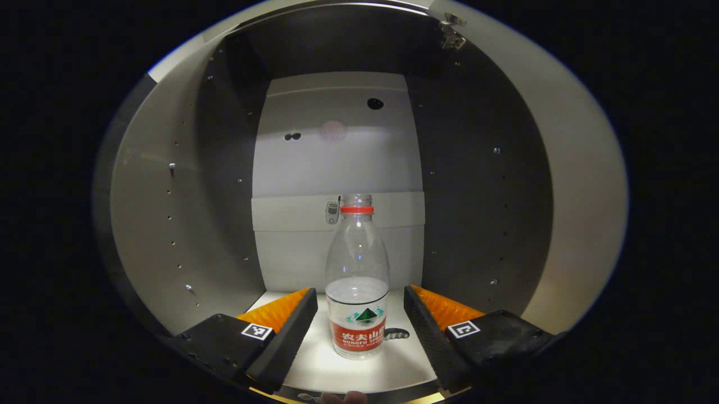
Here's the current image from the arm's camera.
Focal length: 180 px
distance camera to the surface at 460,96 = 7 in
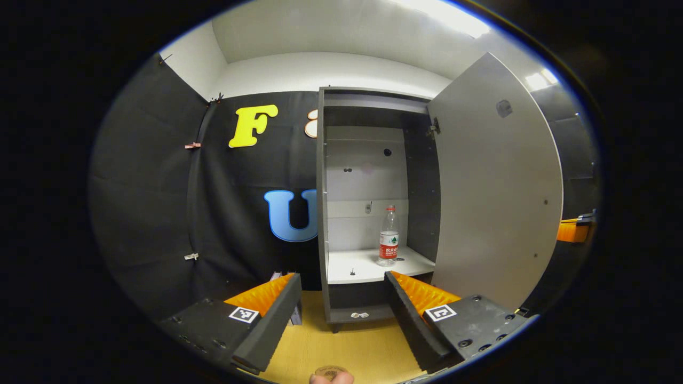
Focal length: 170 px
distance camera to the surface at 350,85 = 36 in
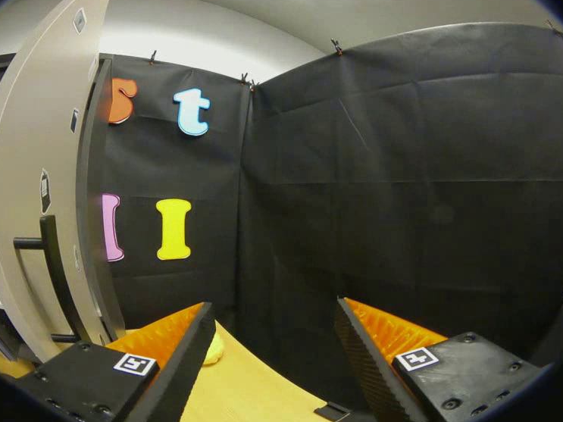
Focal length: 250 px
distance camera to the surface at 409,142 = 22 in
